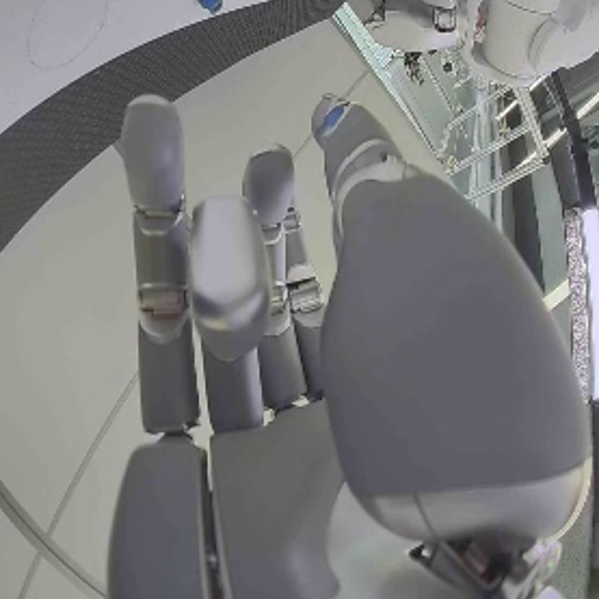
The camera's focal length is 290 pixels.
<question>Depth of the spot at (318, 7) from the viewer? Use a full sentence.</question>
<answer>The camera is separated from the spot at (318, 7) by 21 inches.</answer>
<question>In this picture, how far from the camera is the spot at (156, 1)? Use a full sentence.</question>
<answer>From the viewpoint of this photo, the spot at (156, 1) is 7 inches away.</answer>
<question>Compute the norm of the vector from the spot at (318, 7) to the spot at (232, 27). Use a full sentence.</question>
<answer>The 3D distance between the spot at (318, 7) and the spot at (232, 27) comes to 13 inches.</answer>
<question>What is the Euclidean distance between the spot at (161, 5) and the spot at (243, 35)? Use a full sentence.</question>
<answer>The Euclidean distance from the spot at (161, 5) to the spot at (243, 35) measures 9 inches.</answer>
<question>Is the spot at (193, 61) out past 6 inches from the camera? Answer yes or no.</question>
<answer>yes</answer>
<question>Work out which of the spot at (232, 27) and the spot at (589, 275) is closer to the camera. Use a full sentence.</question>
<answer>Of the spot at (589, 275) and the spot at (232, 27), the one nearer the lens is the spot at (232, 27).</answer>
